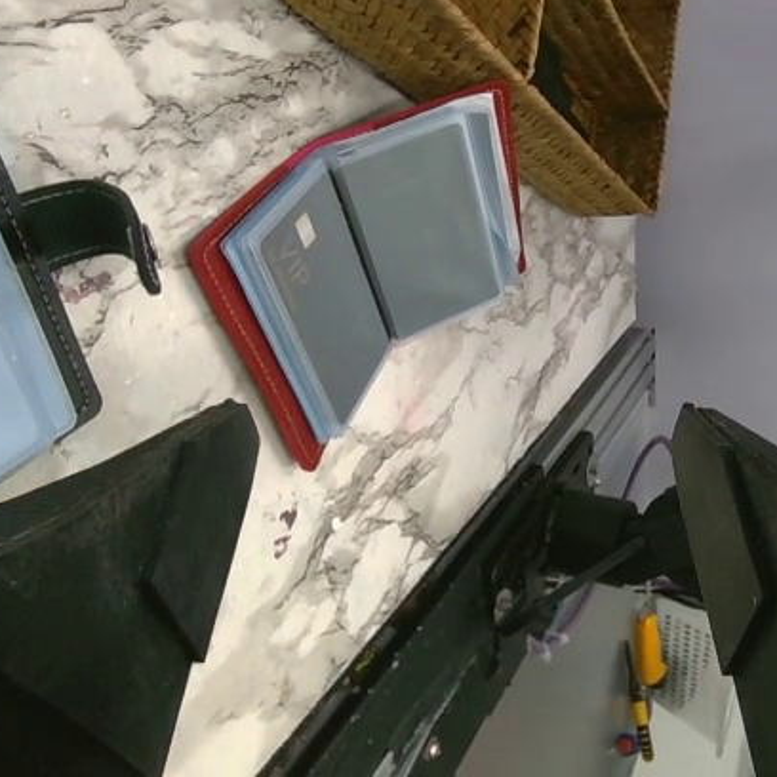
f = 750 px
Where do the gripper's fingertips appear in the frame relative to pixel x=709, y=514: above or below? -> above
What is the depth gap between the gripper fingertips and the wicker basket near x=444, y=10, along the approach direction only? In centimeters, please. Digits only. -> 15.9
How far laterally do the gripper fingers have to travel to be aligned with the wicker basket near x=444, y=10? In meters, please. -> 0.010 to the left
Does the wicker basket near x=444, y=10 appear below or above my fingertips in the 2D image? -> above
